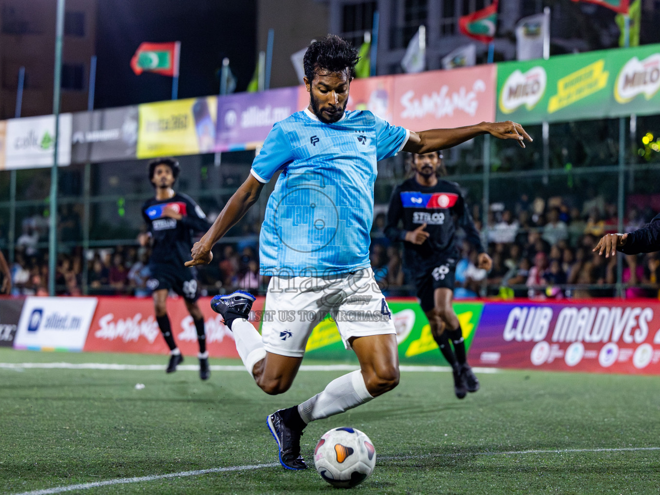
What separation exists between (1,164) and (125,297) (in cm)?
649

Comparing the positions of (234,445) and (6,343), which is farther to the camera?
(6,343)

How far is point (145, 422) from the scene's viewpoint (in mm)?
6598

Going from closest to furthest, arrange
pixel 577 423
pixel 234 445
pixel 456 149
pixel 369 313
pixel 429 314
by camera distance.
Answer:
pixel 369 313, pixel 234 445, pixel 577 423, pixel 429 314, pixel 456 149

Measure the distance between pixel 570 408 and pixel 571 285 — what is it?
7368 mm

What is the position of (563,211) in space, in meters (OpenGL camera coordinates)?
(4.24, 0.66, -16.40)

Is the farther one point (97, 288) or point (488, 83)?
point (97, 288)

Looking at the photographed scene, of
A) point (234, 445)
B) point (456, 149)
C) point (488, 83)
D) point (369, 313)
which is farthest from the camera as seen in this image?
point (456, 149)

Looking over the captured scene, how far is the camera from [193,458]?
5065mm

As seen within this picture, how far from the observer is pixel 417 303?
14.1m

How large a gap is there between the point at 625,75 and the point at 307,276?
11535mm

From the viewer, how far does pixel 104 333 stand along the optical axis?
660 inches

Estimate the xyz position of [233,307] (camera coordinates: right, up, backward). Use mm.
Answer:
(-552, -341, -5116)

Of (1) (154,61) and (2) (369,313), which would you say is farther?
(1) (154,61)

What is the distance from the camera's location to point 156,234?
10.4m

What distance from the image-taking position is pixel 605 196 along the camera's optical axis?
16.2m

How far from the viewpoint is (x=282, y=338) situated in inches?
183

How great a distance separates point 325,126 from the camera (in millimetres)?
4641

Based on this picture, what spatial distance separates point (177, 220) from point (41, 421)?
160 inches

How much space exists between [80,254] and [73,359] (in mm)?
8451

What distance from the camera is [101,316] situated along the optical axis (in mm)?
16942

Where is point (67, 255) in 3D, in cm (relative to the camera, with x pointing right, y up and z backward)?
(-651, -21, -2222)

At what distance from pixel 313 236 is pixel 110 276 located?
682 inches
